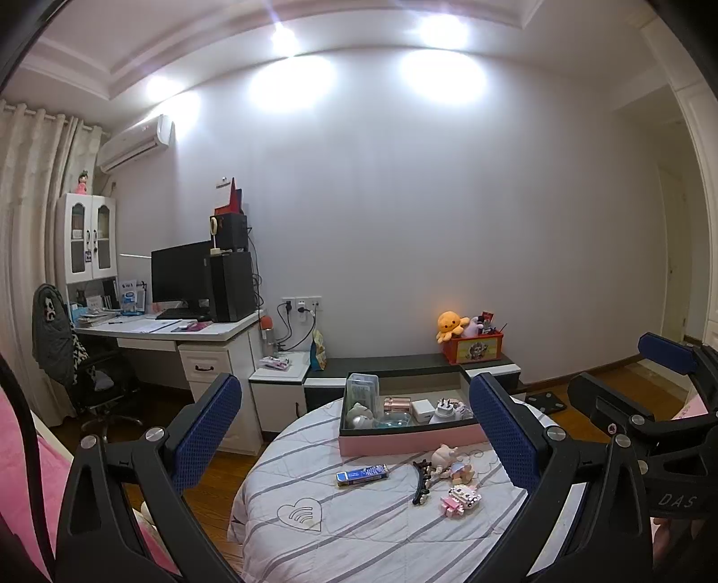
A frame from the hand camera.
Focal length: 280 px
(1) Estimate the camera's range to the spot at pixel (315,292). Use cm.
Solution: The depth is 160.4 cm.
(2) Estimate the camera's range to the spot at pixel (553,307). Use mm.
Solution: It's 1533 mm away.
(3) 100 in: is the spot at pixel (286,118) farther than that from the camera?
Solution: nope
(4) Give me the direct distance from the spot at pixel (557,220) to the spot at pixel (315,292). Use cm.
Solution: ~169.6 cm
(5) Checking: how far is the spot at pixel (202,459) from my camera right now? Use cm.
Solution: Looks like 6.9 cm.
